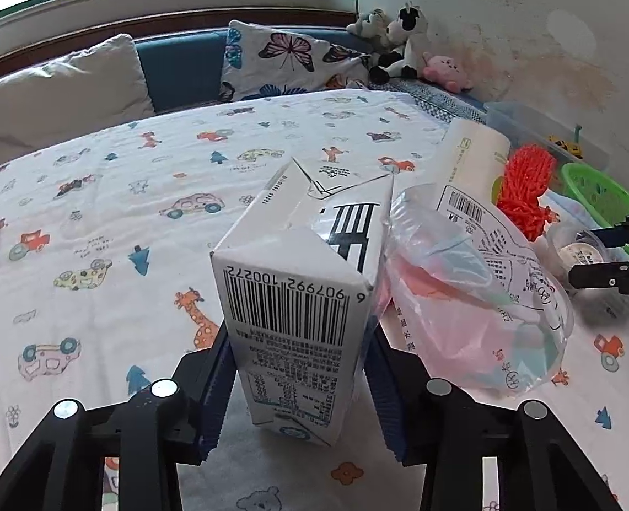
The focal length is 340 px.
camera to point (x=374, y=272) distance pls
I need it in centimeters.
about 8.2 cm
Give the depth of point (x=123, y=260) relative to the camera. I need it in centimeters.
about 21.9 cm
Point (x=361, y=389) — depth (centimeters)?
about 16.8 cm
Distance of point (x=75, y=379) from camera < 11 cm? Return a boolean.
false
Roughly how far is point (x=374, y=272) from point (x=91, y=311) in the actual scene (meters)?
about 0.192 m
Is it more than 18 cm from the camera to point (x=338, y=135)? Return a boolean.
true
